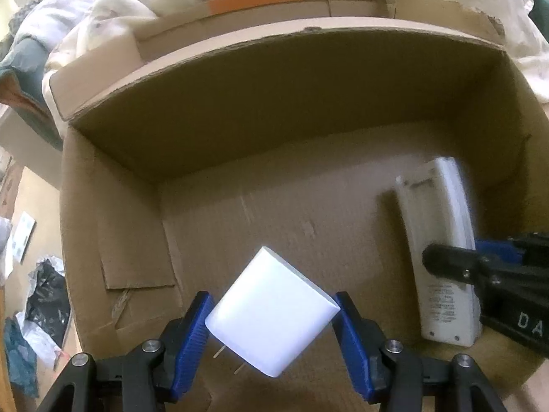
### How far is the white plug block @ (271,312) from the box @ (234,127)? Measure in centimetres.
Estimated: 11.2 centimetres.

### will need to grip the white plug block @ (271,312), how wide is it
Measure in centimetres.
It's about 3.7 centimetres across.

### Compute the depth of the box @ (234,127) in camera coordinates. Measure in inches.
Approximately 5.8 inches.

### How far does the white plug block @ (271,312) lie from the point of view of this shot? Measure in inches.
3.6 inches.

